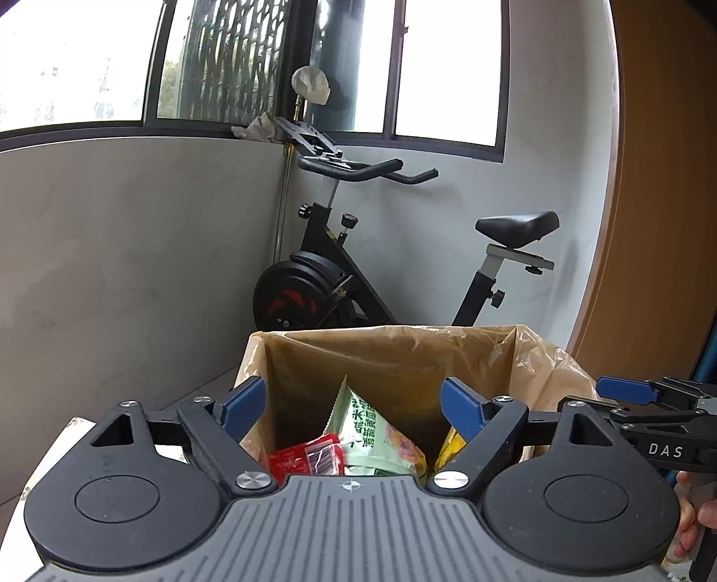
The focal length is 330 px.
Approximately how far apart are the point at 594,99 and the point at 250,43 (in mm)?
1478

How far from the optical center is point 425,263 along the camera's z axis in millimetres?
1233

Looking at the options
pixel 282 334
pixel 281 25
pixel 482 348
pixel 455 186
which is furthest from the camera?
pixel 281 25

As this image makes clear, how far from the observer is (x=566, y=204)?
3.024 ft

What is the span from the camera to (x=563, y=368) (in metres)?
0.273

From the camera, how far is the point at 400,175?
1.139m

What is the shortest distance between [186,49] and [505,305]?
5.253ft

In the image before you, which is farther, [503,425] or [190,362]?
[190,362]

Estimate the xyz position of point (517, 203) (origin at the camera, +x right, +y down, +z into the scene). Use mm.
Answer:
(546, -328, 1014)

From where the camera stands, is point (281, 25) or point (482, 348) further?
point (281, 25)

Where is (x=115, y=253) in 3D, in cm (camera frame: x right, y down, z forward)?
(-71.7, -13.9, 80.6)

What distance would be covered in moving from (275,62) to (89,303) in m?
1.388

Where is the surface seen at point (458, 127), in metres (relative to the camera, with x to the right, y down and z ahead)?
(0.408, -0.687, 1.168)

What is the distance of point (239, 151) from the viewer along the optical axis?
113.1 centimetres

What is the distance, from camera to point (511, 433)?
76mm

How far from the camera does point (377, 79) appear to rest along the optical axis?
1254mm

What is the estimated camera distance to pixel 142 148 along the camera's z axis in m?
0.785

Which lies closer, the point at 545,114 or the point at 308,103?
the point at 545,114

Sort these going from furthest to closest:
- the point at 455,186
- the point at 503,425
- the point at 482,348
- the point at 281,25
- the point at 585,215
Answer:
the point at 281,25 > the point at 455,186 > the point at 585,215 > the point at 482,348 > the point at 503,425

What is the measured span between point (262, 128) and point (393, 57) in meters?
0.646

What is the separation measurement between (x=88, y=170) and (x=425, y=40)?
4.431 ft

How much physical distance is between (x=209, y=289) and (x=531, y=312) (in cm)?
119.1

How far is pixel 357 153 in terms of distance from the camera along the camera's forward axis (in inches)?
49.71
